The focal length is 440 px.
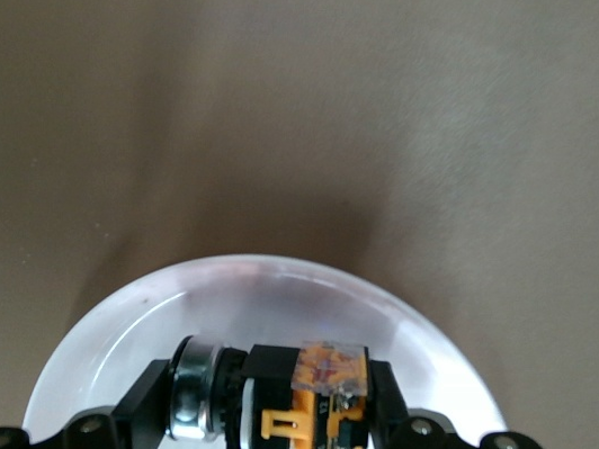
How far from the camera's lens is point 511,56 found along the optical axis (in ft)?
0.480

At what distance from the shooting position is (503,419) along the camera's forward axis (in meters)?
0.163

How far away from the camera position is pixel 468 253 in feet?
0.512

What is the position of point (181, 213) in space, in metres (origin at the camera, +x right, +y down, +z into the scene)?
(-0.045, -0.004, 0.165)

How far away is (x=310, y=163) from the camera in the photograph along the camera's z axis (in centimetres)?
15.8

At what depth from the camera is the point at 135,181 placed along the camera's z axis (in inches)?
6.51

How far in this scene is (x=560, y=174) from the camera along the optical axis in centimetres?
15.0

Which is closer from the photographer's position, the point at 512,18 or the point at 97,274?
the point at 512,18

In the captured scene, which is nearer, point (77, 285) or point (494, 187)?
point (494, 187)

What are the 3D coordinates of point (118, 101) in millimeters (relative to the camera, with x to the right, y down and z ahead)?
(-68, -46, 162)

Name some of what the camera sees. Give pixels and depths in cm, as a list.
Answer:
- pink plate [277,301]: 15.7 cm
- orange switch [300,406]: 12.9 cm

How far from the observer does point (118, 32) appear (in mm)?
159

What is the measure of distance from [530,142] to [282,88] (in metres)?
0.089

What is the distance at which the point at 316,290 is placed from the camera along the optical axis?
15.5cm

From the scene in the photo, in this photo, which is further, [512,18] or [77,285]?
[77,285]

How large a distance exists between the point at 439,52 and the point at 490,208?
57 mm

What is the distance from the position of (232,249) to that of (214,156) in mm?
35

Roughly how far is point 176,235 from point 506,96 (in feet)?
0.423
